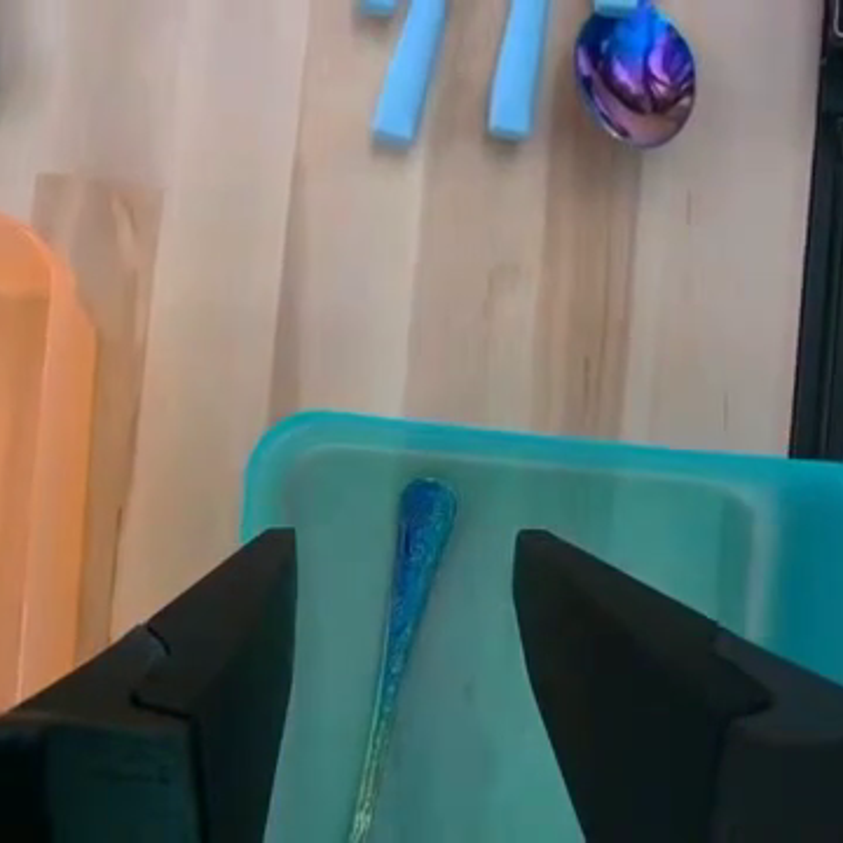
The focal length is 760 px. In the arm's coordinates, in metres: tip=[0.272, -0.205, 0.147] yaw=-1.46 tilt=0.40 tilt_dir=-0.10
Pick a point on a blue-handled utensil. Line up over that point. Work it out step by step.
Blue-handled utensil: pixel (396, 614)
Going straight down, the gripper lands at: (330, 504)
Gap right in the image ≈ 0.023 m
Gap up in the image ≈ -0.038 m
Image right, in the arm's axes = (cos(yaw), sin(yaw)) = (cos(-1.46), sin(-1.46)) = (0.111, -0.994)
Image up, in the arm's axes = (-sin(yaw), cos(yaw)) = (0.994, 0.111)
Move = gap right × image right + gap up × image up = 0.023 × (0.111, -0.994) + (-0.038) × (0.994, 0.111) = (-0.035, -0.027) m
Goal = tip + move = (0.272, -0.205) + (-0.035, -0.027) = (0.237, -0.232) m
Distance to move = √((-0.035)² + (-0.027)²) = 0.044 m
Lined up already (within 0.02 m)? 0.044 ≥ 0.02, so no
